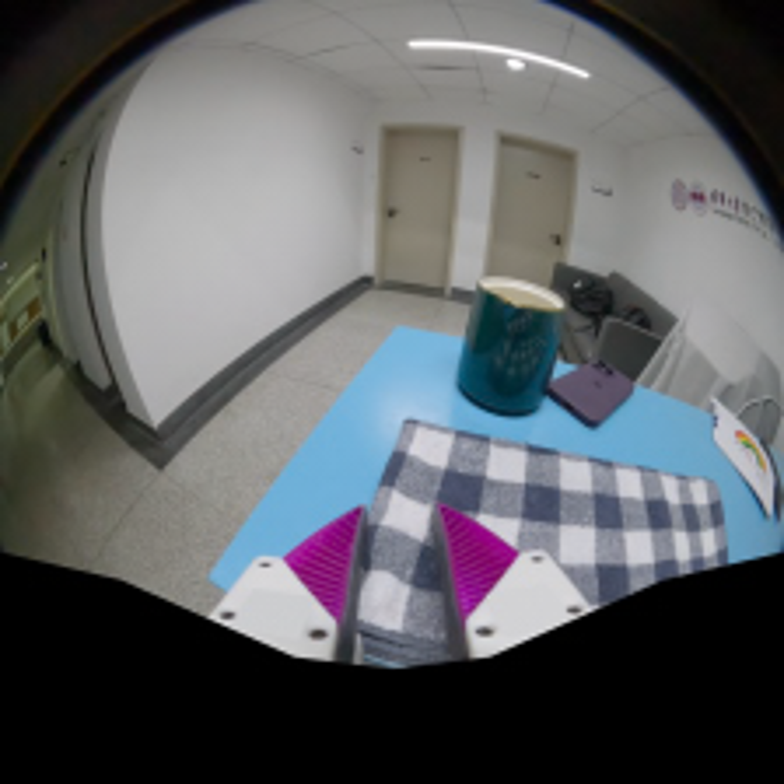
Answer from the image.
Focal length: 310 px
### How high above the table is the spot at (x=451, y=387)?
0.000 m

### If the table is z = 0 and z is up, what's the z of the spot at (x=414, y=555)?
0.019 m

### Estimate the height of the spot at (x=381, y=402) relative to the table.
0.000 m

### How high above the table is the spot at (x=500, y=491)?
0.018 m

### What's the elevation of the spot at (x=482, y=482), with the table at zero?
0.018 m

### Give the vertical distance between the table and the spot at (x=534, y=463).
0.017 m

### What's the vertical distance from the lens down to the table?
0.196 m

